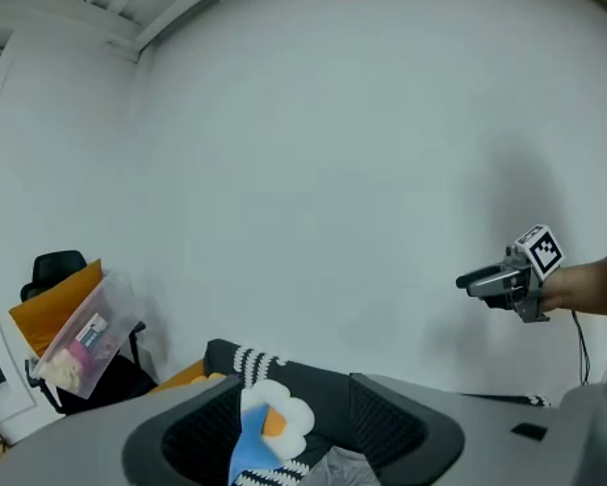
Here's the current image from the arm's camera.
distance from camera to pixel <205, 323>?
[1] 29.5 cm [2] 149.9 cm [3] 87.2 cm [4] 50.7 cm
[3] 87.2 cm
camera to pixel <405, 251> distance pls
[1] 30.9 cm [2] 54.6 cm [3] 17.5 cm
[2] 54.6 cm
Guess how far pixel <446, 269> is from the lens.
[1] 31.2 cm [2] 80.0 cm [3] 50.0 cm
[3] 50.0 cm
